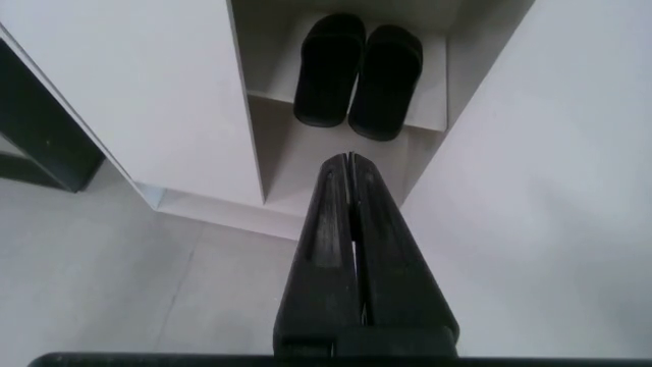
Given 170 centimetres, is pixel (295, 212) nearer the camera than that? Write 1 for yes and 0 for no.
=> 1
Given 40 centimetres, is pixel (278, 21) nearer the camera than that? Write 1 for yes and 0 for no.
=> 0
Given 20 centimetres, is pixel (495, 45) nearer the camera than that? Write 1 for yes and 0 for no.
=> 0
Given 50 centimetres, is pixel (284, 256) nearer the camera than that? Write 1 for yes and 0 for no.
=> 0
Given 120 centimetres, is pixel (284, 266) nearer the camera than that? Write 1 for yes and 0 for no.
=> 1
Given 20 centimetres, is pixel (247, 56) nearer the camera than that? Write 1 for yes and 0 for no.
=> 0
